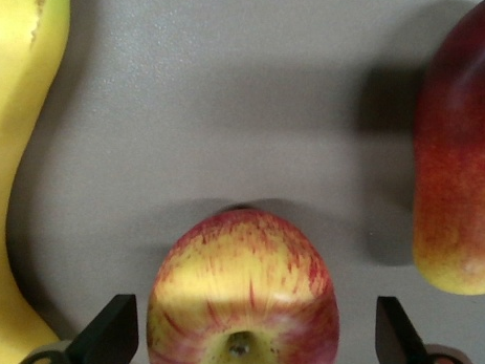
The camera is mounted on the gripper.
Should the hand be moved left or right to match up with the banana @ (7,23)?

Left for the banana @ (7,23).

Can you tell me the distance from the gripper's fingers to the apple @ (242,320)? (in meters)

The apple @ (242,320) is 0.038 m away.

